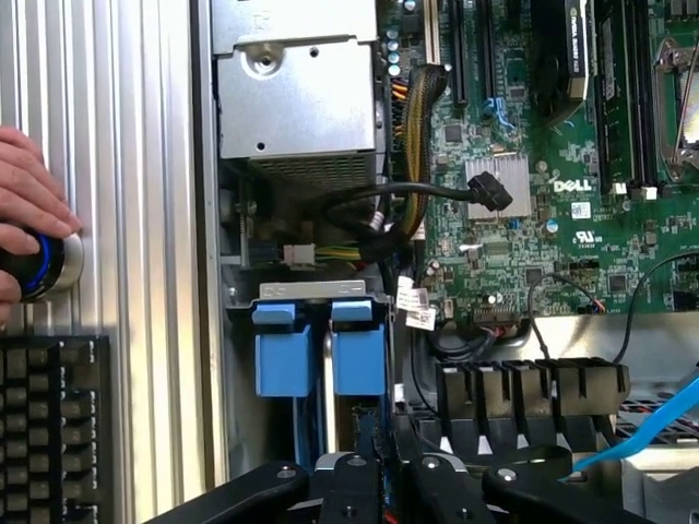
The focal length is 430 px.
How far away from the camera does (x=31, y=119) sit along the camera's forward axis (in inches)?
14.16

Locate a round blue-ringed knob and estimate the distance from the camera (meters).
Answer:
[44,268], 0.326 meters

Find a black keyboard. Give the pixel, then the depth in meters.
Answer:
(55, 427), 0.316 meters

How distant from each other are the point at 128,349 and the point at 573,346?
0.35 meters

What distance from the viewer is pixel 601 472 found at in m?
0.23

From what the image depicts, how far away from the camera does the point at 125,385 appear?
348mm

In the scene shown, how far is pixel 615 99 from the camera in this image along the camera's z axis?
0.944ft

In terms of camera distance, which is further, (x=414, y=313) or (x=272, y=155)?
(x=414, y=313)

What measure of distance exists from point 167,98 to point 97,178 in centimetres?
8.8

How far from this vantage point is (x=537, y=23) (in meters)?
0.28

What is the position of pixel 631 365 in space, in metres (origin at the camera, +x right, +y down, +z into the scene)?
(0.209, 0.073, 0.315)

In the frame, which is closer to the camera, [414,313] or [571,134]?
[414,313]

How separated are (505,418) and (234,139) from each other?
0.649ft

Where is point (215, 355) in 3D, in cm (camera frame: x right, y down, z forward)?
(-5.2, 3.5, 16.8)

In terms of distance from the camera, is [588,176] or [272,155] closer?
[272,155]

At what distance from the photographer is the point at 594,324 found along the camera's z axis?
1.058 ft

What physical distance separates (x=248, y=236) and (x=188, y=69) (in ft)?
0.76

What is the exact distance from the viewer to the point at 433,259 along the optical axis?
0.31 metres

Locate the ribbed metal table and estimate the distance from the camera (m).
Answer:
(143, 164), 0.354 m

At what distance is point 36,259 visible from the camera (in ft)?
1.06
